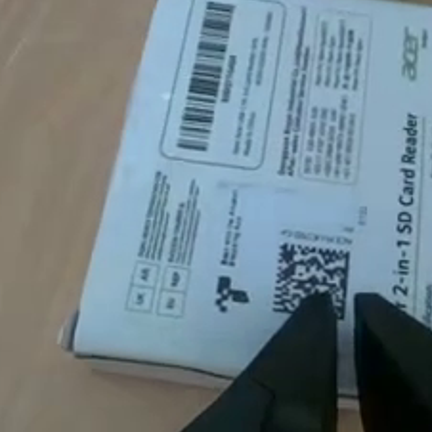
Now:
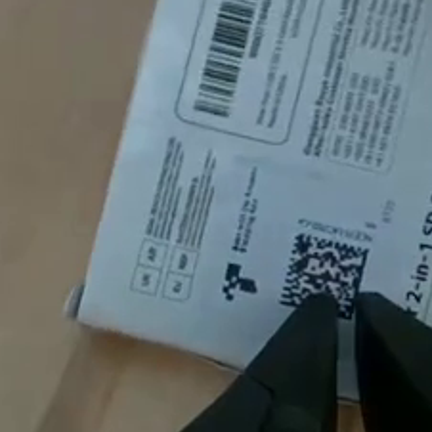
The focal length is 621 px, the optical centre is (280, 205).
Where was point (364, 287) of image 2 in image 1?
moved
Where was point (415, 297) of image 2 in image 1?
moved
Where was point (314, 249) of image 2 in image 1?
moved
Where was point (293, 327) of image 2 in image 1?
on the gripper
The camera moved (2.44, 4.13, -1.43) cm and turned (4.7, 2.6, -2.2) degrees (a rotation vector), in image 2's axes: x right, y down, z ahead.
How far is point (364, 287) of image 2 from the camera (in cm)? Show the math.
In image 1: it moved, so can't triangulate
Estimated depth ≈ 9.6 cm
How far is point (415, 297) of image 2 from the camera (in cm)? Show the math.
In image 1: it moved, so can't triangulate
Estimated depth ≈ 9.6 cm
